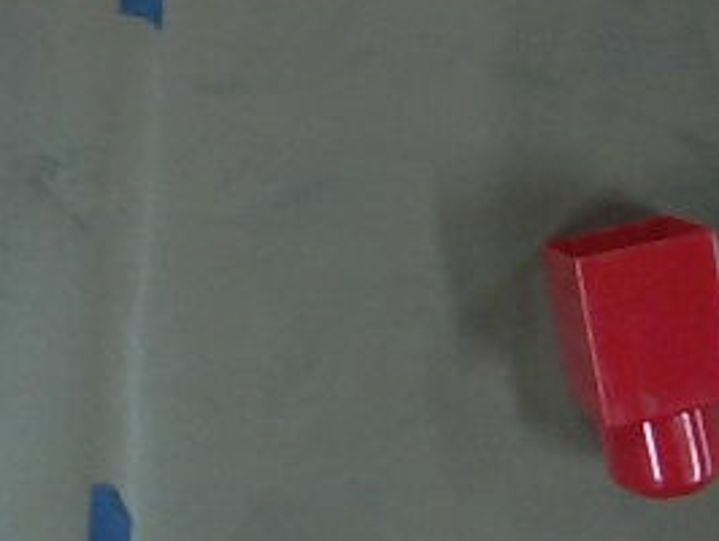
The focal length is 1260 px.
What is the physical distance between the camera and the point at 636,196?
301 millimetres

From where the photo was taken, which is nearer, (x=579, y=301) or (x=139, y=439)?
(x=579, y=301)

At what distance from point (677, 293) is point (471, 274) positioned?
0.164 ft

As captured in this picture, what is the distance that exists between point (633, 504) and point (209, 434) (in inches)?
4.05

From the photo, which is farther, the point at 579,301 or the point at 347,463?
the point at 347,463

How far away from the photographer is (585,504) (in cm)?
31.1

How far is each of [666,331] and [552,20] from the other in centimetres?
7.7

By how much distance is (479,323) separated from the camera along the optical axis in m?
0.30

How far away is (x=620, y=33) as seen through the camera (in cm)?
29.5

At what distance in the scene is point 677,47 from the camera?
297 millimetres

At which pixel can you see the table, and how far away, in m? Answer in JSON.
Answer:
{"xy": [644, 347], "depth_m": 0.273}

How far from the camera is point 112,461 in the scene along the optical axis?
29.9cm

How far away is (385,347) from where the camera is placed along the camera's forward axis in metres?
0.30

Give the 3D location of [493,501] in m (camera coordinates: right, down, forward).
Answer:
(0.032, 0.055, 0.309)

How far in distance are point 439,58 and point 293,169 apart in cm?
4.3

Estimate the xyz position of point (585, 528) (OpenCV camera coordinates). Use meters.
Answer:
(0.054, 0.061, 0.312)

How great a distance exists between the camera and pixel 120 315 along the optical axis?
11.61 inches
